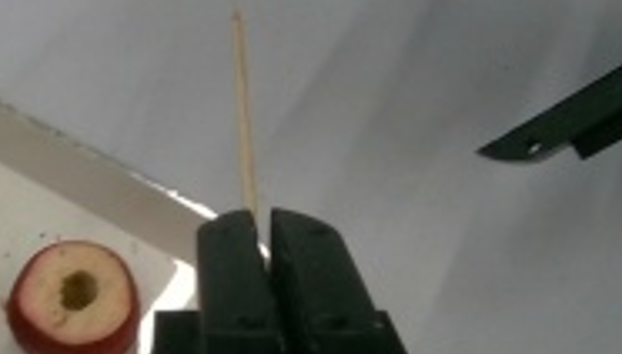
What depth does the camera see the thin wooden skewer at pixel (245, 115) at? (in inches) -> 8.9
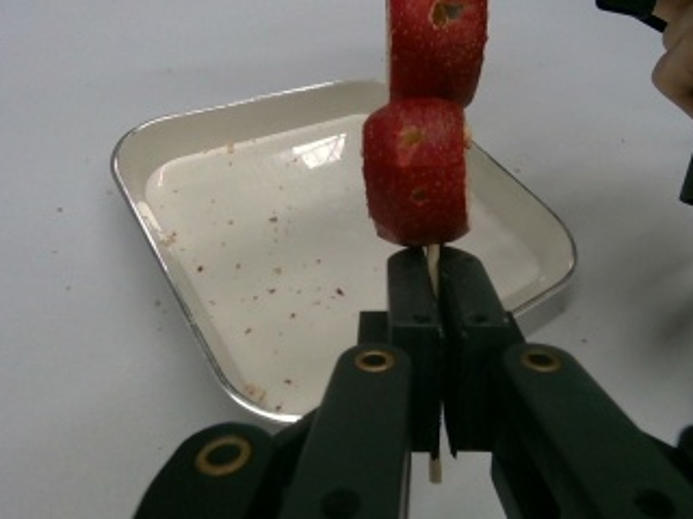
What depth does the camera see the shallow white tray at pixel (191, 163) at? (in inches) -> 8.3
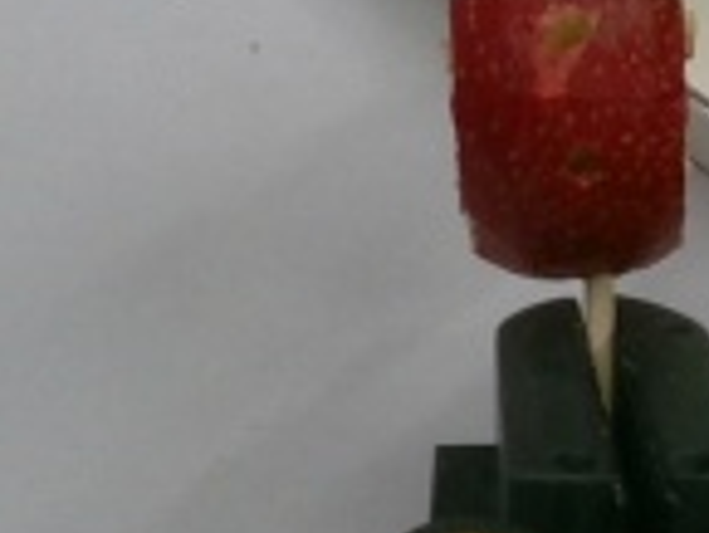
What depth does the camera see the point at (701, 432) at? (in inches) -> 3.0
